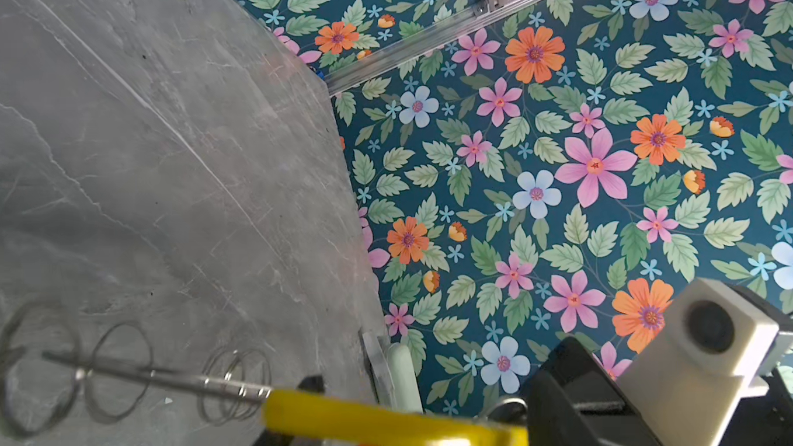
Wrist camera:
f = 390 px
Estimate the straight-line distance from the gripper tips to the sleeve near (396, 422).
Approx. 2.5 centimeters
